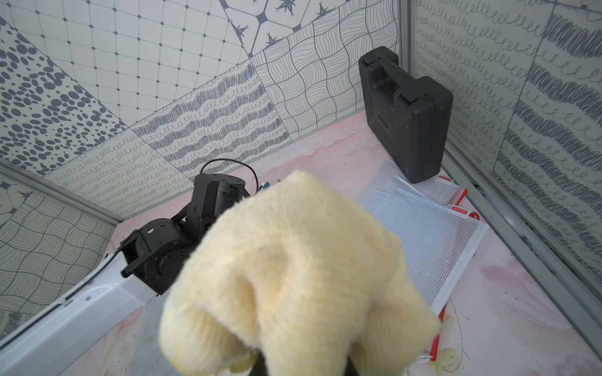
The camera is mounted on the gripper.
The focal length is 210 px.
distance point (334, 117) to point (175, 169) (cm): 57.1
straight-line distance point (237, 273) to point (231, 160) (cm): 72.2
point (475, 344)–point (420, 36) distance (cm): 58.8
